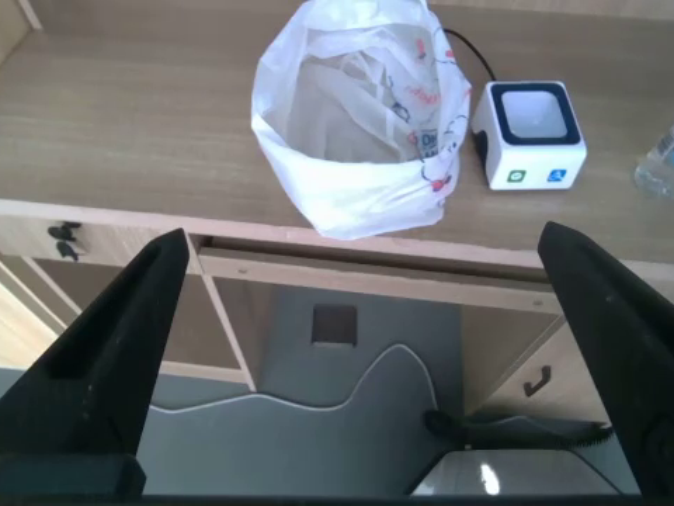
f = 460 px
Find the depth of the white scanner at column 532, row 130. Measure in meters. No need to be exact.
0.50 m

What's the z-distance of pixel column 163, row 90 from the camera? Measure in meters. No need to be exact.
0.59 m

Looking at this photo, is pixel column 570, row 59 or the white plastic shopping bag at column 361, row 120 farther from where the picture was taken?
Pixel column 570, row 59

Distance of pixel column 643, row 208 from the lens? Measure in meters. No need to be exact.
0.52 m

Distance from camera to pixel column 626, row 107: does it exceed 1 m? Write 1 for yes and 0 for no.
0

